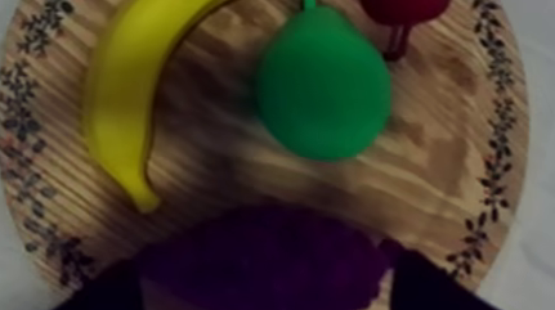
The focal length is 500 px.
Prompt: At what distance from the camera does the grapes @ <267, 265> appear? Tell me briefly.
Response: Roughly 210 mm.

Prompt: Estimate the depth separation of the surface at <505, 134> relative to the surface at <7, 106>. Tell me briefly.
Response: by 72 mm

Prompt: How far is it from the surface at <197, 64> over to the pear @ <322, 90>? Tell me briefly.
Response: It's about 73 mm.

